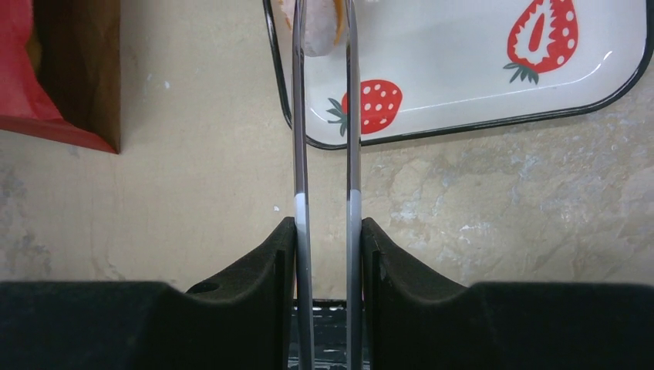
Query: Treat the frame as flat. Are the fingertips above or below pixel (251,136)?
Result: below
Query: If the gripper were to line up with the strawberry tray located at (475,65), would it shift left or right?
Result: right
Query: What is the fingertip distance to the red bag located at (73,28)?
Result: approximately 37.9 cm
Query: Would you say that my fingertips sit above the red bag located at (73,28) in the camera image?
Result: no
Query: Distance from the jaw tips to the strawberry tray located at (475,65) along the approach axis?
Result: approximately 15.4 cm
